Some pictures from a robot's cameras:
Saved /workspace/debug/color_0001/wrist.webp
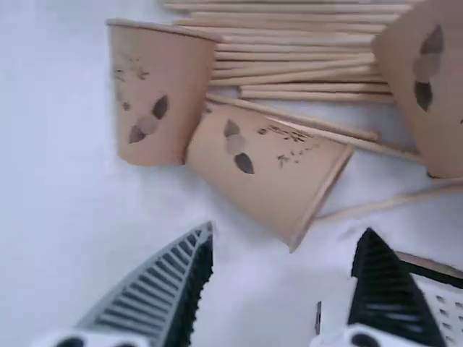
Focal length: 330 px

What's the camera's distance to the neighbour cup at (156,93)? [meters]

0.181 metres

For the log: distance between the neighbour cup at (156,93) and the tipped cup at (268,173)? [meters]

0.076 metres

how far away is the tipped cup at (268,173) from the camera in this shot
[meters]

0.166 metres

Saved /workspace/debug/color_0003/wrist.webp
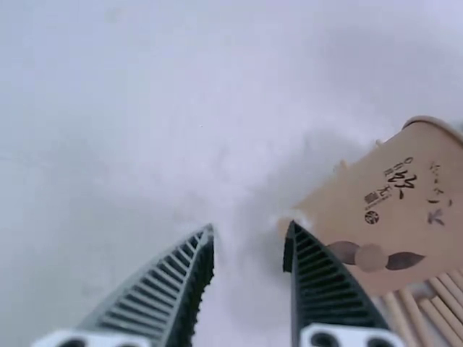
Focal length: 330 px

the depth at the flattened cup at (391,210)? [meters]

0.118 metres

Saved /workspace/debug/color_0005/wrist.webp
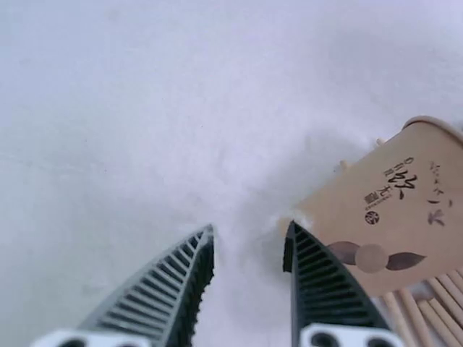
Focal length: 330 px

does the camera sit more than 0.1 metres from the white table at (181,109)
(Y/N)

Y

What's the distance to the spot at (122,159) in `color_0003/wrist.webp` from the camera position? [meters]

0.201 metres

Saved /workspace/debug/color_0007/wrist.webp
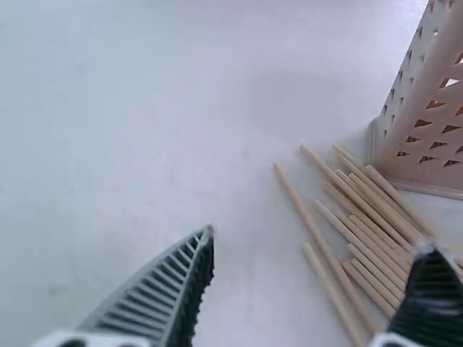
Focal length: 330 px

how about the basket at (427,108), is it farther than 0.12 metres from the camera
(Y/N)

Y

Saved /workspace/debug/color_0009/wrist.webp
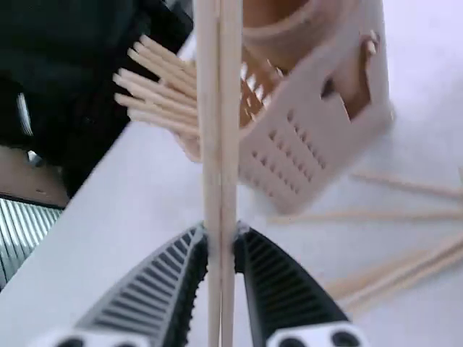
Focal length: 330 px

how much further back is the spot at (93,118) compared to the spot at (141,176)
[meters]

0.238 metres

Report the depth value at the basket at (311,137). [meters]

0.241 metres

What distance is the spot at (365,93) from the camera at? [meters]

0.240 metres

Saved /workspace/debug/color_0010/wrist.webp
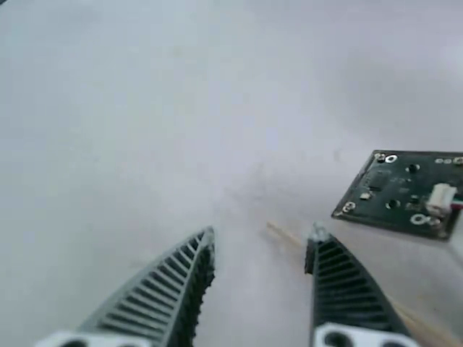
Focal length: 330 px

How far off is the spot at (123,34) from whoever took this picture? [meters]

0.329 metres

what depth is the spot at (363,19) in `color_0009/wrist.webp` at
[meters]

0.187 metres

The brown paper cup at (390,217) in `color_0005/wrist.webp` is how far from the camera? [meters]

0.119 metres

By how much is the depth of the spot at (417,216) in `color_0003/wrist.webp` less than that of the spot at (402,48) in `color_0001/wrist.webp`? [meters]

0.046 metres

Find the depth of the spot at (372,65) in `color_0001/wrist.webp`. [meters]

0.208 metres

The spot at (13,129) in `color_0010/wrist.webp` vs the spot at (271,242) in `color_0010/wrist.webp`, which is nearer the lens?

the spot at (271,242) in `color_0010/wrist.webp`

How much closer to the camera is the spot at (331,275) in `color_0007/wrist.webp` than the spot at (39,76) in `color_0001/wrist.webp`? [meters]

0.075 metres

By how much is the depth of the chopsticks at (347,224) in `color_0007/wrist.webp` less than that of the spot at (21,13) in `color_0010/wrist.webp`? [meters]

0.150 metres

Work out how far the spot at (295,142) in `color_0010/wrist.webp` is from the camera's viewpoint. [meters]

0.244 metres

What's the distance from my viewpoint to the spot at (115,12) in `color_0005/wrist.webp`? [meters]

0.236 metres

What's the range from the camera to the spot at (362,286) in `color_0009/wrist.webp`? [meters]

0.272 metres

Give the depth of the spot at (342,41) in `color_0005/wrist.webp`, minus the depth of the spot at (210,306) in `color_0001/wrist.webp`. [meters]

-0.043 metres

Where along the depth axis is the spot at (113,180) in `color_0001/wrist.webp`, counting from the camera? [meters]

0.268 metres

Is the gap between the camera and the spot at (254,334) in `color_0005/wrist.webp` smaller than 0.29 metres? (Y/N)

Y

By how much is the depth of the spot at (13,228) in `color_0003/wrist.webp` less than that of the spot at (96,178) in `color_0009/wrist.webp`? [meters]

0.265 metres

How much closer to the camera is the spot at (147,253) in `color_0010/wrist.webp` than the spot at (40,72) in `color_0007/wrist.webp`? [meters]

0.084 metres

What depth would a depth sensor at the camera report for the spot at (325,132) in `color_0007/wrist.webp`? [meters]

0.254 metres

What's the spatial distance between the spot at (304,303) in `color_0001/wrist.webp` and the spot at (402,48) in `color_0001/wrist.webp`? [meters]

0.179 metres

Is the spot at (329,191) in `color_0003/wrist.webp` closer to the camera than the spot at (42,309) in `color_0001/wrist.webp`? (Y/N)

Y

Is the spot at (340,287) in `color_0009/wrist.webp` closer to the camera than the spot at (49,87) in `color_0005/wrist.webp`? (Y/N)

N

